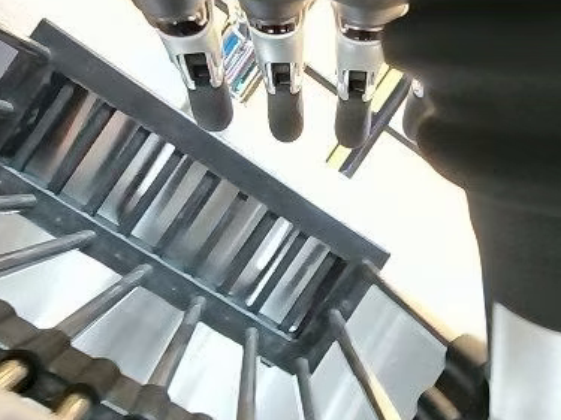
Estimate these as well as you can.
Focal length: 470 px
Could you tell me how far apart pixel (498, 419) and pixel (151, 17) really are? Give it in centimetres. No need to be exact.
~11 centimetres

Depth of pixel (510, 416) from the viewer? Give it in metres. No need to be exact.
~0.08 metres

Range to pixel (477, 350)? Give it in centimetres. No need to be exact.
~12 centimetres

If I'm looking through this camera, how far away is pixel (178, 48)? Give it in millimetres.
~141 millimetres

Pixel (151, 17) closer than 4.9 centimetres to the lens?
No

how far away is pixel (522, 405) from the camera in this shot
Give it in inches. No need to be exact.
~3 inches

